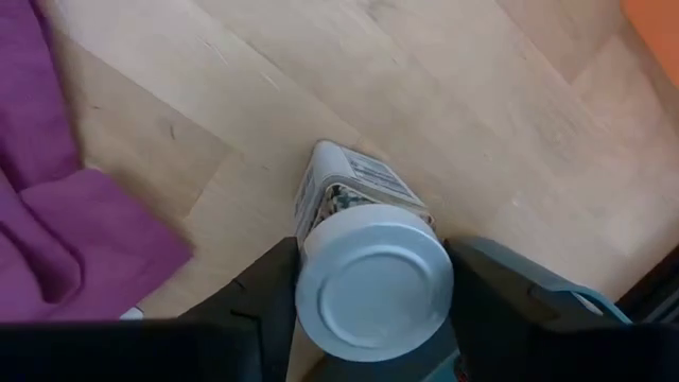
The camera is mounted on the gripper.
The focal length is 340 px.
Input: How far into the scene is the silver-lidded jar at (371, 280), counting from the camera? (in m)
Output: 0.086 m
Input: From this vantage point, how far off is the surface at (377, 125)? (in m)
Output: 0.187 m
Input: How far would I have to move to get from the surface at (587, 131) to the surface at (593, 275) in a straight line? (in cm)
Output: 10.8 cm
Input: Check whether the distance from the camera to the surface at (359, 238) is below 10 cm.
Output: Yes
